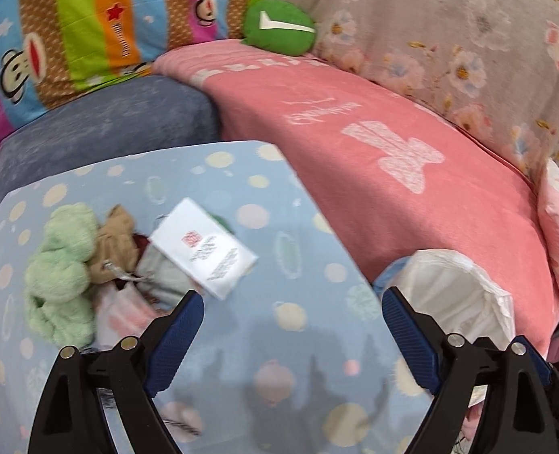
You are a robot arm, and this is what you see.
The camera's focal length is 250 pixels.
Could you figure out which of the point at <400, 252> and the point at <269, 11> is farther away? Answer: the point at <269, 11>
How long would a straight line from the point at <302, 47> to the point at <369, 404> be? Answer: 129.1 centimeters
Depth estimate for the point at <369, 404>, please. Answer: 21.1 centimeters
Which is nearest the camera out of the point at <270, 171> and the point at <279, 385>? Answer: the point at <279, 385>
